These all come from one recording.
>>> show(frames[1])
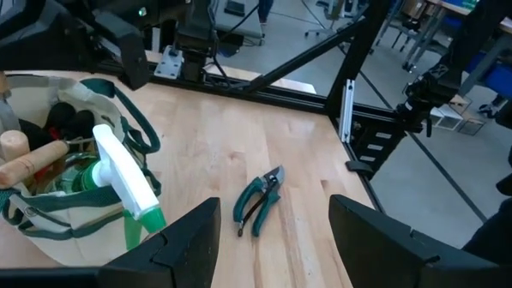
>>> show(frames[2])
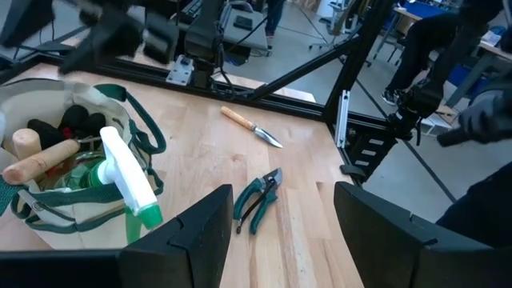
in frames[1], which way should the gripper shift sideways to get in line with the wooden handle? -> Left.
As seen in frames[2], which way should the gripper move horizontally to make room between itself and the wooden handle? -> Right.
